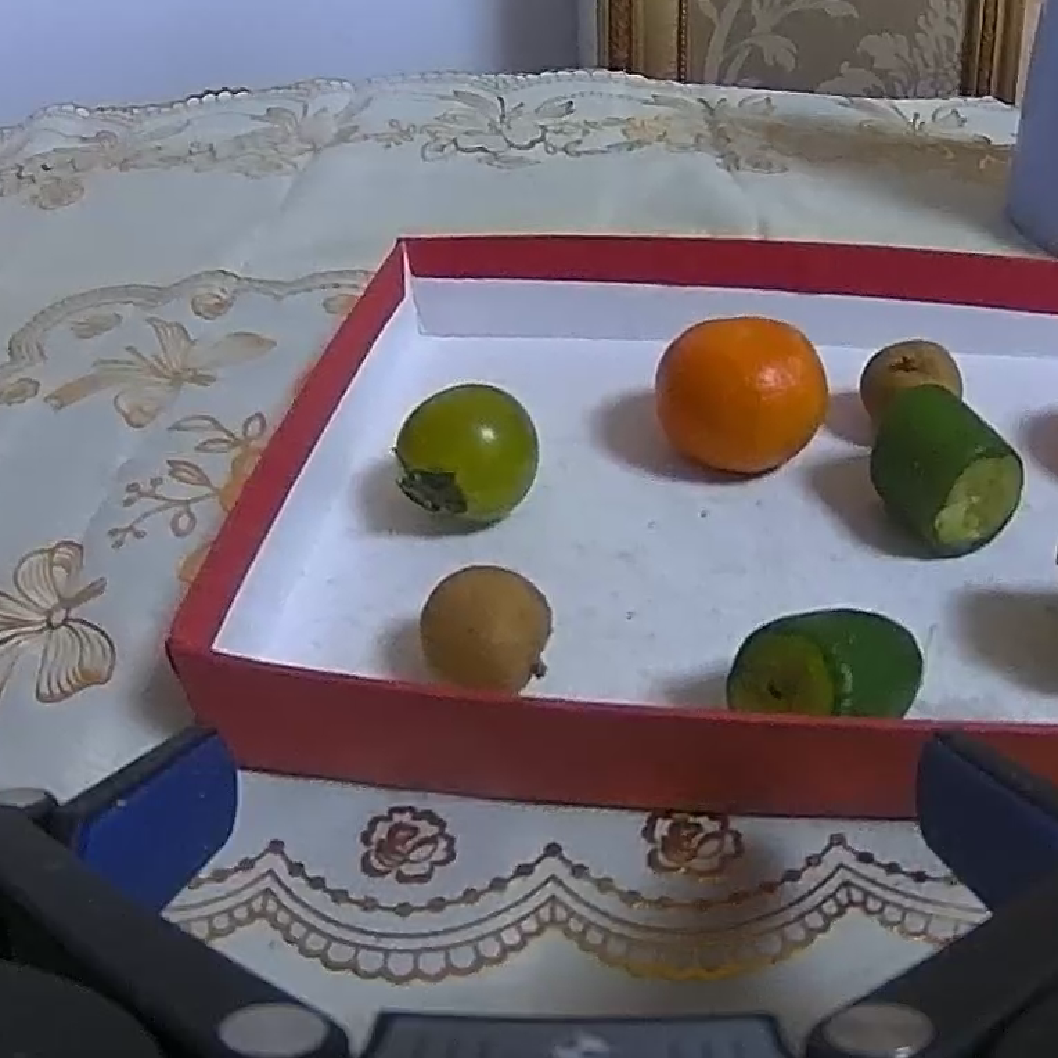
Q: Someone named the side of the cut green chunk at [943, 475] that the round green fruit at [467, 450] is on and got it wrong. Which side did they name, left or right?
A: right
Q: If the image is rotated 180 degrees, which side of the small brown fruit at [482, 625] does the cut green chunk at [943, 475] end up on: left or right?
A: left
